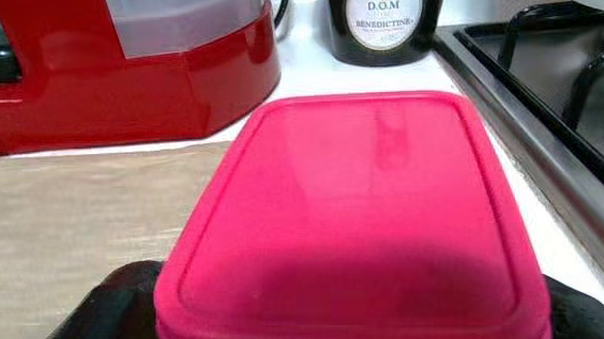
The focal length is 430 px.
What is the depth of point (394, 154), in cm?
9.3
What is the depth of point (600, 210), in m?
0.17
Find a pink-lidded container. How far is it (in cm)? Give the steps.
Location: (352, 295)
Edge pixels: (155, 305), (545, 289)
Size in pixels = sqrt((545 - 155)^2 + (305 - 289)^2) = 390 px
Actual size: about 5.6 cm
Depth = focal length * actual size / size in pixels = 430 * 5.6 / 390 = 6.2 cm
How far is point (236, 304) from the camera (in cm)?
6.5
